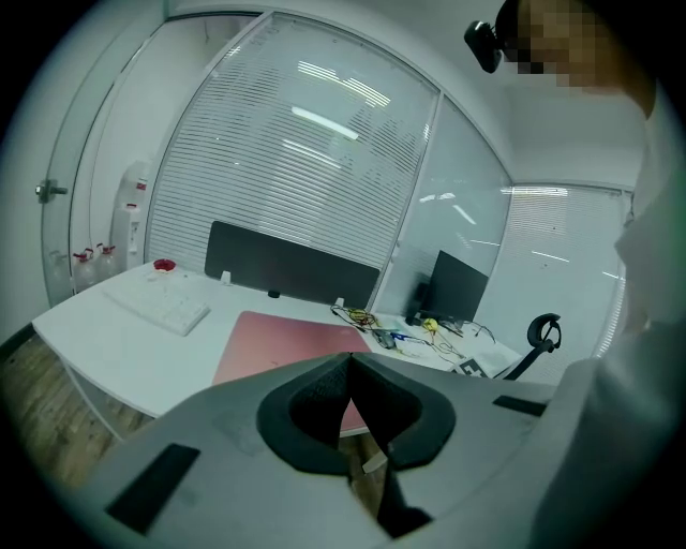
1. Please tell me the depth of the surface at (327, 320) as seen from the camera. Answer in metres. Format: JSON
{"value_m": 0.640}
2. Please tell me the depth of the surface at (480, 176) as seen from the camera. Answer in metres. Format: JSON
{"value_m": 0.933}
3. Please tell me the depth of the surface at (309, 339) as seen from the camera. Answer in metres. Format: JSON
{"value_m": 0.479}
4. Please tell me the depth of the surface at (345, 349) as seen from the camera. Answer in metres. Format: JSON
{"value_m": 0.492}
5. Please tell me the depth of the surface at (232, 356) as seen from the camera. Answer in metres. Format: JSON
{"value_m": 0.300}
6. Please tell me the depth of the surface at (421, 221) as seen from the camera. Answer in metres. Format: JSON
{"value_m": 0.863}
